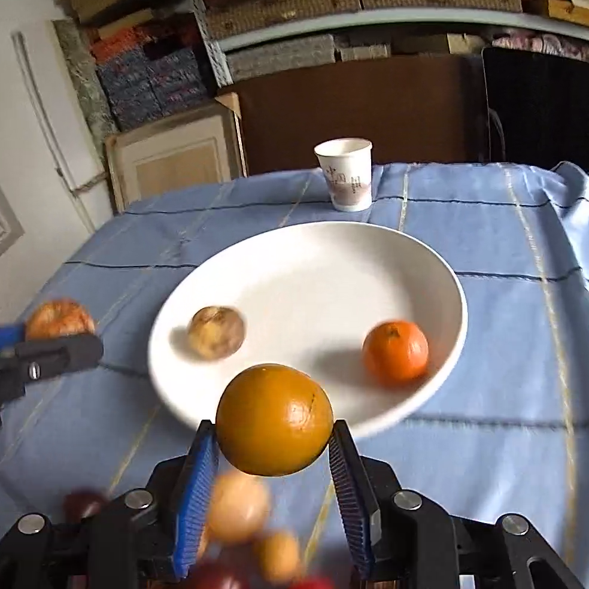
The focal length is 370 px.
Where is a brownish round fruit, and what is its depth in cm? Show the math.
Position in the image: (217, 331)
Edges: (187, 334), (245, 334)
Apparent size = 245 − 187 = 58 px
Real size ≈ 4.7 cm
Depth = focal length × real size / apparent size = 370 × 4.7 / 58 = 30.0 cm
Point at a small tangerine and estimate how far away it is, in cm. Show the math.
Position in the image: (395, 349)
Edges: (392, 321), (399, 387)
Apparent size = √((399 − 392)² + (387 − 321)²) = 66 px
Real size ≈ 4.4 cm
Depth = focal length × real size / apparent size = 370 × 4.4 / 66 = 24.7 cm
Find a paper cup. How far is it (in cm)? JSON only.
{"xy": [348, 172], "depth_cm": 41.7}
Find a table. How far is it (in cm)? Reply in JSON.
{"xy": [572, 319], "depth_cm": 24.2}
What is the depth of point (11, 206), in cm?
109.7
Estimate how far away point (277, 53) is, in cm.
102.5
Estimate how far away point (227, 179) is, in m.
1.29
